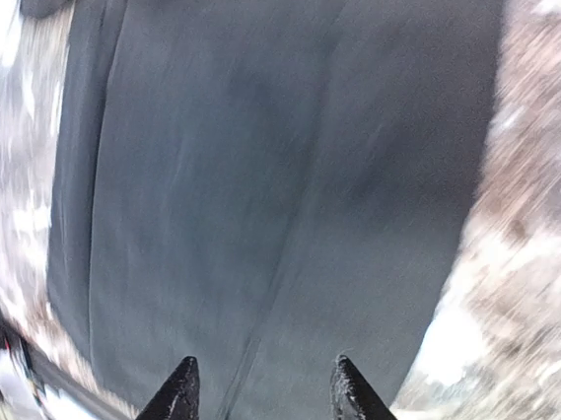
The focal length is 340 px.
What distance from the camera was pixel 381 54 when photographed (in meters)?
0.157

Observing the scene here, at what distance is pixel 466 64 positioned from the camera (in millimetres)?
140

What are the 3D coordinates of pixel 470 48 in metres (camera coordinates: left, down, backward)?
(-0.096, -0.080, -0.138)

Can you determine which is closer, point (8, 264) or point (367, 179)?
point (367, 179)

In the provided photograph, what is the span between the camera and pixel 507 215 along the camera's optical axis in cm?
14.2

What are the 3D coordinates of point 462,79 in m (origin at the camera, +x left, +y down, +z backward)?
(-0.091, -0.064, -0.142)

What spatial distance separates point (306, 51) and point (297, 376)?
19.6cm

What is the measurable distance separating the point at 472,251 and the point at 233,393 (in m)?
0.189

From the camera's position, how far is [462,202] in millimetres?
149

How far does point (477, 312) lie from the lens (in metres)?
0.152

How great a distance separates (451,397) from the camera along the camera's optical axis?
0.161 meters

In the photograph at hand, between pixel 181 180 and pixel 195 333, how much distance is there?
0.363 ft

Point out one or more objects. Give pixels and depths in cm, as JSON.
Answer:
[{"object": "black cloth", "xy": [274, 160], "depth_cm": 18.8}]

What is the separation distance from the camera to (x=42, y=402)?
0.400m

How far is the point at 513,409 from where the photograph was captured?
0.475ft

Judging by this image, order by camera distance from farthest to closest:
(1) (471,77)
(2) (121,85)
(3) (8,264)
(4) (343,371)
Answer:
1. (3) (8,264)
2. (2) (121,85)
3. (1) (471,77)
4. (4) (343,371)

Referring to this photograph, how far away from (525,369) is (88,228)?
0.343 m

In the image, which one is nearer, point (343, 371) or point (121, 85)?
point (343, 371)
